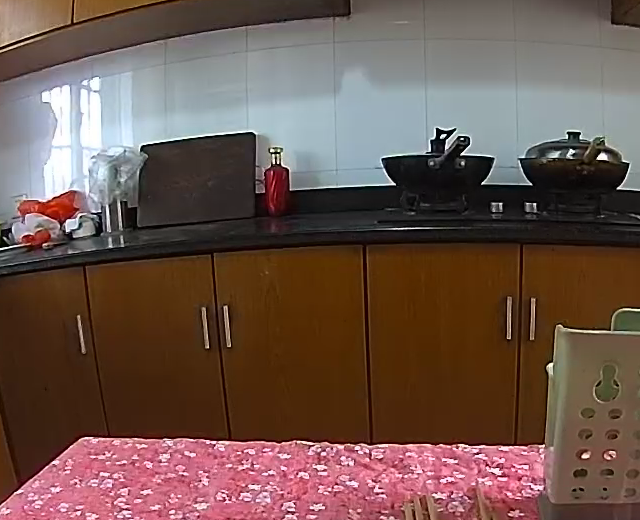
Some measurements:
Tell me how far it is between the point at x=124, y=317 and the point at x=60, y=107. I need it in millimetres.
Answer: 1081 millimetres
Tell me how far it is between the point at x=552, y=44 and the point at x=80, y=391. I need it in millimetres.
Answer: 1835 millimetres
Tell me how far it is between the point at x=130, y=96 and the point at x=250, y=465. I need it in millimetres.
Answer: 1937 millimetres
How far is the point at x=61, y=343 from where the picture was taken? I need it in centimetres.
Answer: 163.9 centimetres
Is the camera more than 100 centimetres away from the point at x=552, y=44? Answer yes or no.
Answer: yes
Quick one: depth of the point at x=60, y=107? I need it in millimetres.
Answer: 2194 millimetres
